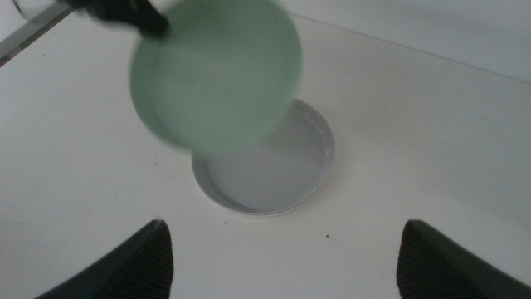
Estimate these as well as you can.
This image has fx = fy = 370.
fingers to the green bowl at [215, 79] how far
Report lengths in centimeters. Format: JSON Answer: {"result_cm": 31.5}
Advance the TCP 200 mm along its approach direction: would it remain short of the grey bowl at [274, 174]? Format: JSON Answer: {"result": true}
